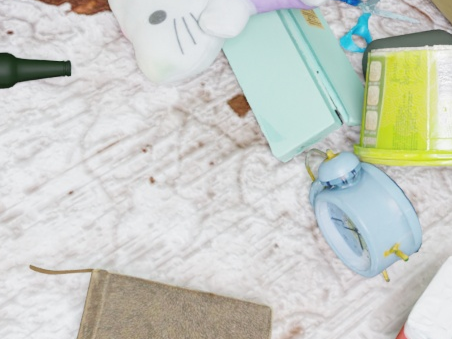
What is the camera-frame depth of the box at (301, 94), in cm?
87.4
